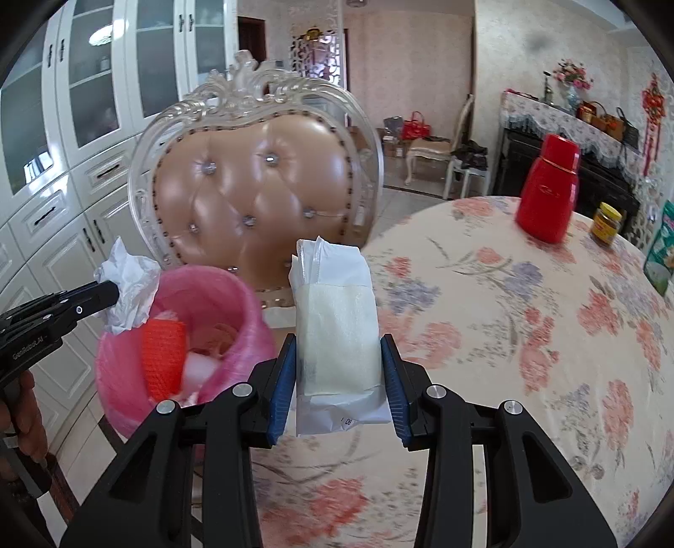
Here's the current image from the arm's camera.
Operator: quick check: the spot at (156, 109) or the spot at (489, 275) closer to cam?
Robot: the spot at (489, 275)
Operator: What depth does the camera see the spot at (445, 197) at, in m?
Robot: about 2.39 m
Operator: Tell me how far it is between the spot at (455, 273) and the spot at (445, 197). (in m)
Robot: about 2.36 m
